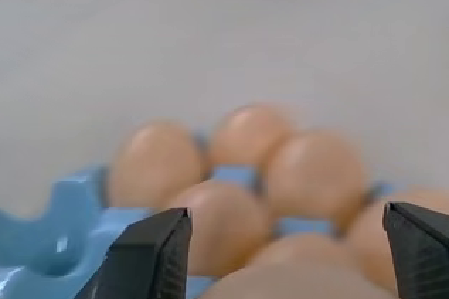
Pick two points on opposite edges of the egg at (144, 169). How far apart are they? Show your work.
Actual size ≈ 4.2 cm
Edges: (107, 193), (195, 139)
Apparent size = √((195 - 107)² + (193 - 139)²) = 103 px
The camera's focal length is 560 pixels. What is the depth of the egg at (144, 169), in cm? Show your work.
Depth = focal length × actual size / apparent size = 560 × 4.2 / 103 = 22.8 cm
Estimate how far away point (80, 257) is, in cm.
21.6
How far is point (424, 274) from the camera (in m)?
0.082
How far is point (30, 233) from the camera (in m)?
0.217
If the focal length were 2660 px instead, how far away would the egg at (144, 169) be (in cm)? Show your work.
Depth = focal length × actual size / apparent size = 2660 × 4.2 / 103 = 108.5 cm
